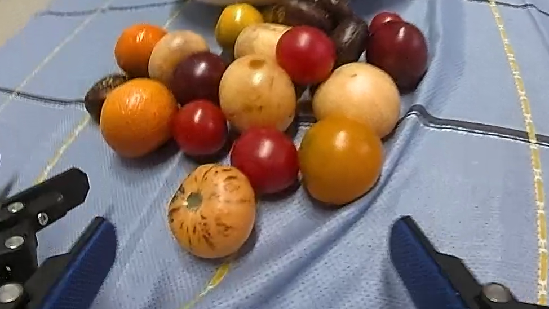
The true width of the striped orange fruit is 0.04 m.
